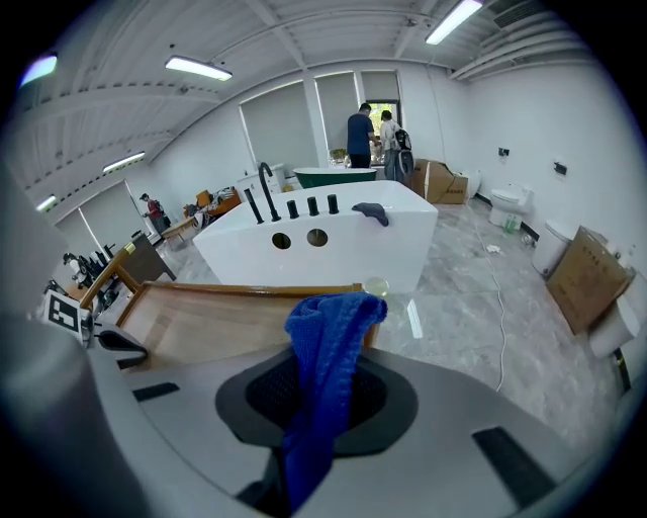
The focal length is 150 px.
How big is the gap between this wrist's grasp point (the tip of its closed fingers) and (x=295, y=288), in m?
0.102

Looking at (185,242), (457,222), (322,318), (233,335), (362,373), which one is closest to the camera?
(362,373)

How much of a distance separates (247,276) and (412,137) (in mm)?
3861

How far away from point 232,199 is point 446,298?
4.382 metres

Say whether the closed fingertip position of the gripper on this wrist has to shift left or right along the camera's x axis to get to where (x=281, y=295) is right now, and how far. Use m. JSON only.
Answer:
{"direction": "left", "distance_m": 0.047}

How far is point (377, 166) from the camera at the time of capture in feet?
9.589

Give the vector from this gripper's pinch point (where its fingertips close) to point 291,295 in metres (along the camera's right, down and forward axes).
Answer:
(-0.031, -0.015, 0.096)

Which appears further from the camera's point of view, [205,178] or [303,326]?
[205,178]

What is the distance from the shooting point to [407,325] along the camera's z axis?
78.5cm

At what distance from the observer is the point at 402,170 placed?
7.498ft

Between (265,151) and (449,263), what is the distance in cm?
401.1

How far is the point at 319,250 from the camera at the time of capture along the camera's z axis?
820 mm

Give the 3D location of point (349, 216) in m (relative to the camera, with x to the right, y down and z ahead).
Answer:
(0.132, -0.236, 0.671)

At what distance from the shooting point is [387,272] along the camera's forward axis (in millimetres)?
852

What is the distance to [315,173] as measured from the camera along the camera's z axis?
1.975 meters

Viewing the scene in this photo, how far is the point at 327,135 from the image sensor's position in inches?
105.71

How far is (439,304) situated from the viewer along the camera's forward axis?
0.834 metres

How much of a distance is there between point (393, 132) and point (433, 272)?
250.6 centimetres

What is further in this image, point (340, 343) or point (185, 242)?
point (185, 242)

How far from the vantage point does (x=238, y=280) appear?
1099 millimetres

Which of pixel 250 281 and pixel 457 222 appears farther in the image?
pixel 457 222

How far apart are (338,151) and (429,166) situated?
2.003 meters

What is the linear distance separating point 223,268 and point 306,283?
63.4cm

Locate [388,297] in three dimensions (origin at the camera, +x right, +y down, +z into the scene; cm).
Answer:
(45.1, 19.8, 95.3)

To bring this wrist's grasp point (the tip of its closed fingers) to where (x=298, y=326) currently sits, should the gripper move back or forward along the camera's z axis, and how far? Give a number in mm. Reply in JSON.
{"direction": "back", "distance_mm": 21}

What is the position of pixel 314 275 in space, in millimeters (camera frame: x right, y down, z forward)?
(-33, 49, 949)

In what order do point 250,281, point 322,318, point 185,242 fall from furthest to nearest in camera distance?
point 185,242 > point 250,281 > point 322,318
